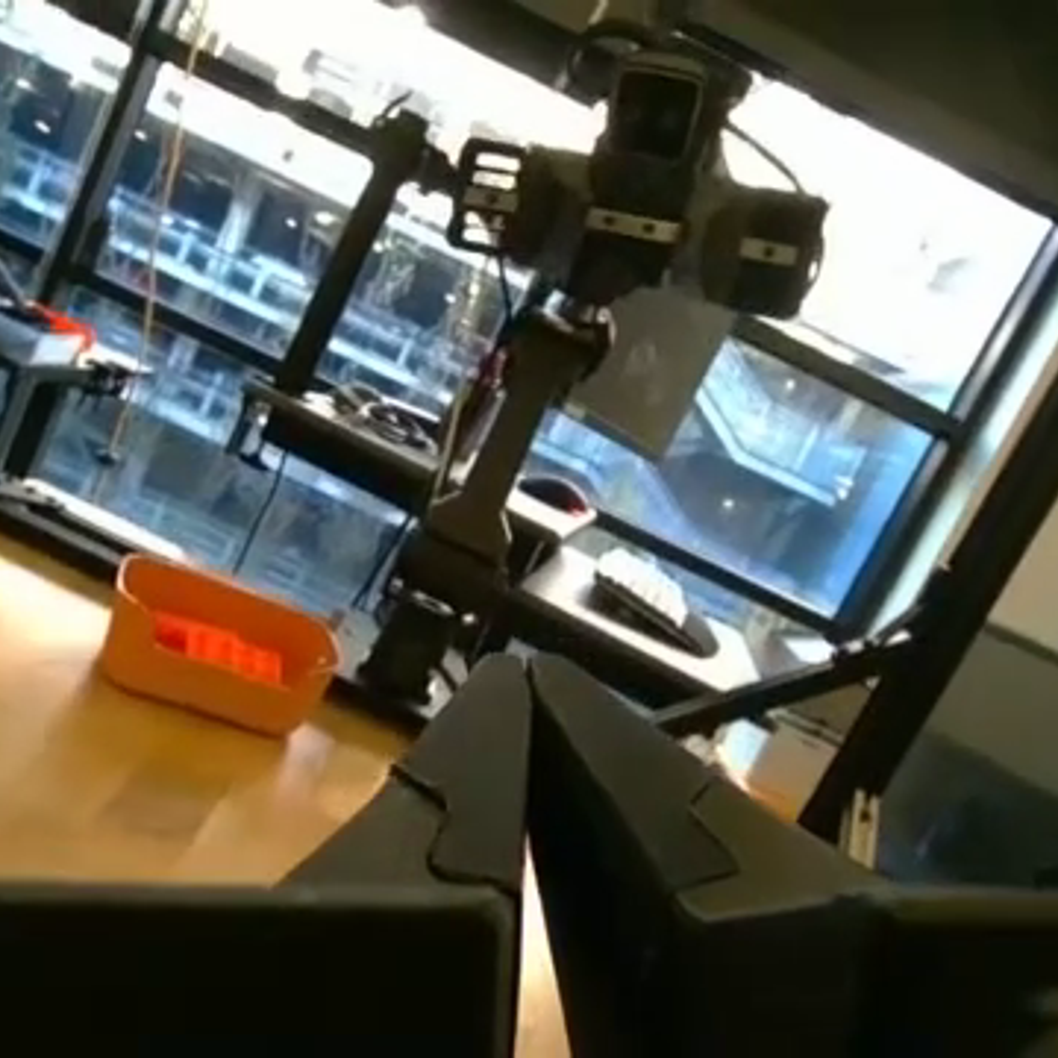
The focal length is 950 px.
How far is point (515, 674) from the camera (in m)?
0.10
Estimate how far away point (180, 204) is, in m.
3.47
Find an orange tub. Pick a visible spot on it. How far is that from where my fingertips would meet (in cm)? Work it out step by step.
Where the fingertips would meet: pixel (517, 704), depth ≈ 11.0 cm
Orange tub: pixel (254, 680), depth ≈ 60.2 cm
Ahead = object depth - fingertip depth = 60.2 - 11.0 = 49.2 cm
Right of the fingertips ≈ -12.1 cm
Down from the fingertips ≈ 7.1 cm
Straight-line distance = sqrt(ahead^2 + right^2 + down^2) = sqrt(49.2^2 + (-12.1)^2 + 7.1^2) = 51.2 cm
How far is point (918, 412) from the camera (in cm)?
352.1
